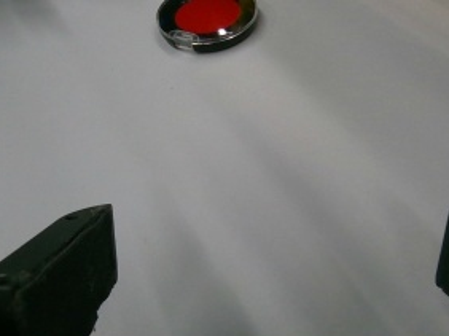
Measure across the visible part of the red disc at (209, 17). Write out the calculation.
Physical size: about 3.8 cm
Edges: (175, 17), (238, 17)
Apparent size = 238 - 175 = 63 px
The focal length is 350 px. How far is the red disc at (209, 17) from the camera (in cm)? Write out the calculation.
Depth = focal length * physical size / apparent size = 350 * 3.8 / 63 = 21.1 cm
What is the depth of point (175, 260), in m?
0.14
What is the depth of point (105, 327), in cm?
12.4
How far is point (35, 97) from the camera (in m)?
0.19
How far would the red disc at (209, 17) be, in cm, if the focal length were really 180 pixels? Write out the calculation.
Depth = focal length * physical size / apparent size = 180 * 3.8 / 63 = 10.9 cm
